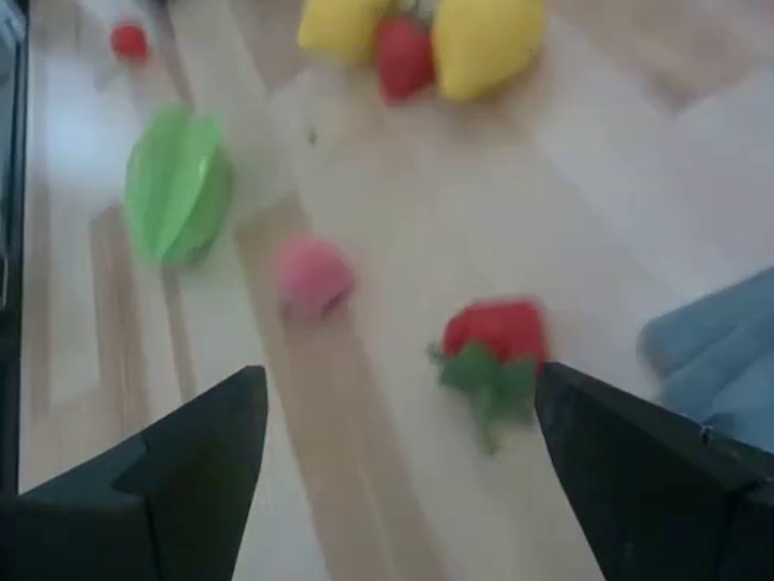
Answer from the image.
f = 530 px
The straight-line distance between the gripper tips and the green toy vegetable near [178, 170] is 0.177 m.
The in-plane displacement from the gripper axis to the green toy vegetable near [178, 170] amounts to 0.092 m to the left and 0.024 m up.
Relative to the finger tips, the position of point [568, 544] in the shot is lower.
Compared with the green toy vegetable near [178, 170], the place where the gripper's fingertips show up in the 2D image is lower.
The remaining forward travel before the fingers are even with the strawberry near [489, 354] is 0.037 m.
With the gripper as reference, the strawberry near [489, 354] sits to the right.
